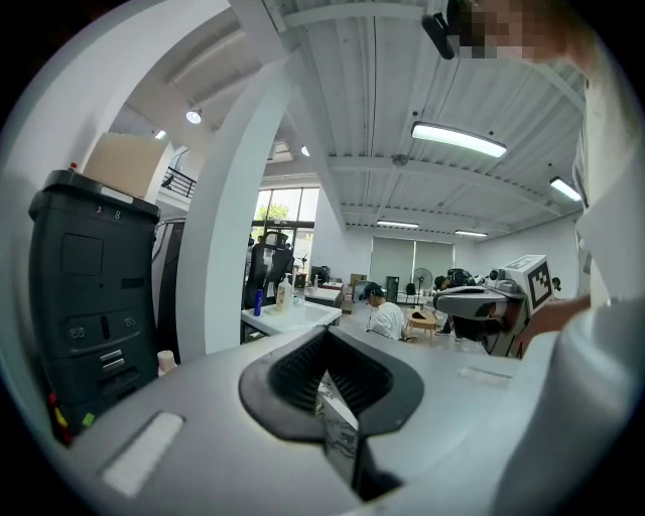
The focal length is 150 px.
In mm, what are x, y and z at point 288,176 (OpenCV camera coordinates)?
(-1471, -3148, 5723)

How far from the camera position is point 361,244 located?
5391 mm

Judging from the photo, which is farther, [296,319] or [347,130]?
[347,130]

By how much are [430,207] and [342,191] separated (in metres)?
2.257

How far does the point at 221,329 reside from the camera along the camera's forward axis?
20.41 inches

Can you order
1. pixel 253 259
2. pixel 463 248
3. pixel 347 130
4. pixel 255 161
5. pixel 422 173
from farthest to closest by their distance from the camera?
1. pixel 463 248
2. pixel 422 173
3. pixel 347 130
4. pixel 253 259
5. pixel 255 161

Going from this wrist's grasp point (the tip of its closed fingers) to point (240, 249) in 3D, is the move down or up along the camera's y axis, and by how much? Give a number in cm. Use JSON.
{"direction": "up", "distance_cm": 7.3}

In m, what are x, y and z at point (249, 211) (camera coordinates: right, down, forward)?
(-0.346, -0.197, 0.643)

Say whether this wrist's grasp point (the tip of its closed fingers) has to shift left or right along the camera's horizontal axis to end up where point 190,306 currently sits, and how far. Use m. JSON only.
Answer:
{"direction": "left", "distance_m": 0.533}

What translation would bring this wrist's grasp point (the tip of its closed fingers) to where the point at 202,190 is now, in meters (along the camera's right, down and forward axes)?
(-0.535, -0.325, 0.411)

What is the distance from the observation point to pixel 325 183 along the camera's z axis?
2552 mm

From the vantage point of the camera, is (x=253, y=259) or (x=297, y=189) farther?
(x=297, y=189)

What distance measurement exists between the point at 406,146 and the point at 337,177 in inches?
54.05

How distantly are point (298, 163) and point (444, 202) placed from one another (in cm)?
512.3

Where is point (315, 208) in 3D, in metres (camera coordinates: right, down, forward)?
(-0.354, -1.830, 5.900)

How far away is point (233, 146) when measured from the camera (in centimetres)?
51.1

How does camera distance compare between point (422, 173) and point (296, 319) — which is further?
point (422, 173)

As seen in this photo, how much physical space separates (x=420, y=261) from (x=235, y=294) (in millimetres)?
6050

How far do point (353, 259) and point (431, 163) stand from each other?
3960mm

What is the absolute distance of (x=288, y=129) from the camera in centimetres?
382.7

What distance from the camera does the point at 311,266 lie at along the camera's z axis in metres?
5.582

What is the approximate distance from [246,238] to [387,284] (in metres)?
5.372

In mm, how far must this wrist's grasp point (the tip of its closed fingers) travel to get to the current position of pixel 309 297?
1837

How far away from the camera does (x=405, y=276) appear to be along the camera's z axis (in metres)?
5.246

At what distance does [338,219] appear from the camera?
4.322 m

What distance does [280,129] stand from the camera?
3.842 meters

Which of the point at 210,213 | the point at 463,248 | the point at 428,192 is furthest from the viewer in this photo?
the point at 463,248
